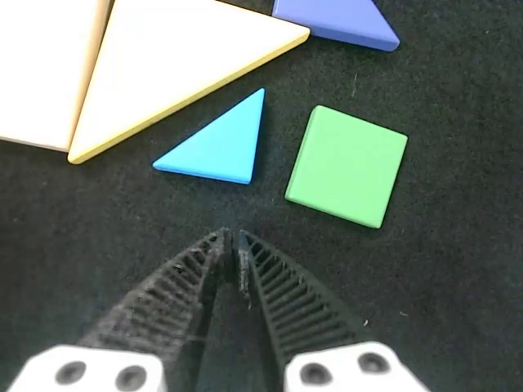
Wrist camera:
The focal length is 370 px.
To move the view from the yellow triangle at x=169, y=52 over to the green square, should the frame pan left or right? Right.
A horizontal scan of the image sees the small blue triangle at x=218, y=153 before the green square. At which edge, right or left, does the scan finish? Right.
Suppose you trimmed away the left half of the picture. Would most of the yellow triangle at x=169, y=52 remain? No.
